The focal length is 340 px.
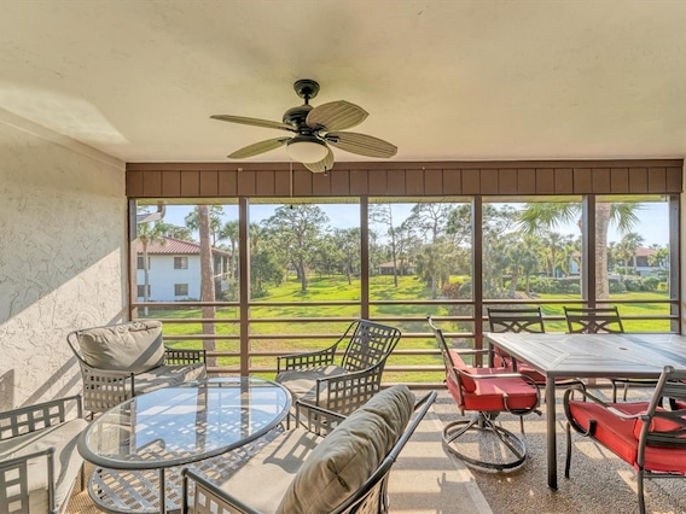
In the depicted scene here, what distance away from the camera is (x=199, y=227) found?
13.5 feet

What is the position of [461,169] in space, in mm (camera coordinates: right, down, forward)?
(1382, -1013, 3823)

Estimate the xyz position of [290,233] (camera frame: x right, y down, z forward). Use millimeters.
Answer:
(-627, -287, 4114)

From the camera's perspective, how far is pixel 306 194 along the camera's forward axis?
12.8ft

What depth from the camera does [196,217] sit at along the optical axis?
4.09 meters

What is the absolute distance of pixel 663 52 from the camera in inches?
68.2

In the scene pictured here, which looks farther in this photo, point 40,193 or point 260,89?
point 40,193

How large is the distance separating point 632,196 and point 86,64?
5205 mm

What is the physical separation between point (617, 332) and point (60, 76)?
500cm

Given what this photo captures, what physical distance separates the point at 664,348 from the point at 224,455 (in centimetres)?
334

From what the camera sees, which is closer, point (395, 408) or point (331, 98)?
point (395, 408)

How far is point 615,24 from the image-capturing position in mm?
1530

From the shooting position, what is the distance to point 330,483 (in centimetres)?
100

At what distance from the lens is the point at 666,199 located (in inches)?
150

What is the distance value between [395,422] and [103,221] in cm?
371

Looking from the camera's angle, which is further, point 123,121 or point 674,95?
point 123,121

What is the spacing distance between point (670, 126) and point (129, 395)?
4937 millimetres

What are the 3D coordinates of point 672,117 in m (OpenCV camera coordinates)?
(2.65, -1.12, 2.58)

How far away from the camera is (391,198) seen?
3.96 m

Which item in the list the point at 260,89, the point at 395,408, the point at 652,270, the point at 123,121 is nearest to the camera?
the point at 395,408

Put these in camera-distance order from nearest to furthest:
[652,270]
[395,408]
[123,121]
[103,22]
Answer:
[395,408] → [103,22] → [123,121] → [652,270]

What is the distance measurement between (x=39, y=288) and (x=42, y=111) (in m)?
1.40

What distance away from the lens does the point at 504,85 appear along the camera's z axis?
2.10 metres
